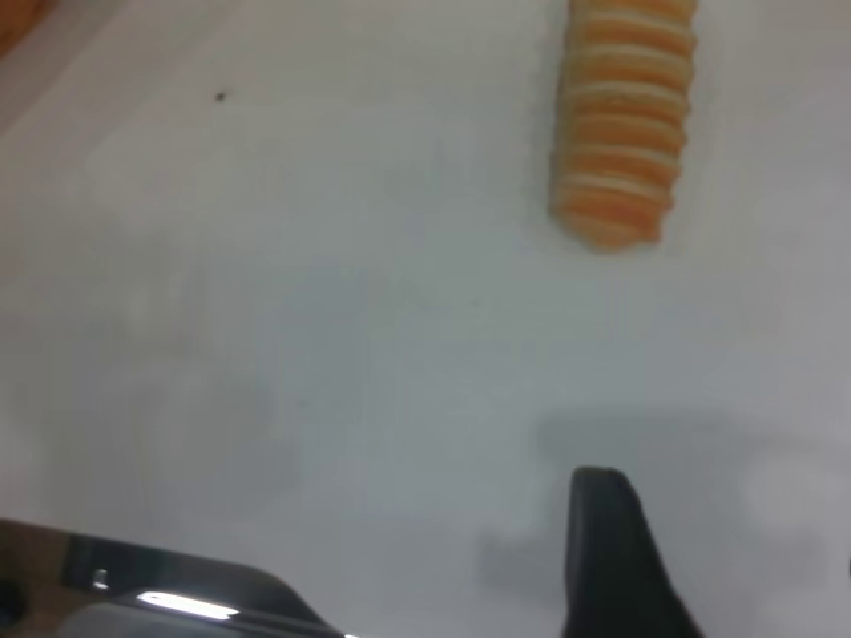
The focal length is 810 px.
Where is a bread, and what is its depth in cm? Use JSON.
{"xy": [628, 72], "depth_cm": 38.1}
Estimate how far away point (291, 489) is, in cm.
41.3
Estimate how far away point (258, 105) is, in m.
0.441
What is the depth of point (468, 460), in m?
0.406
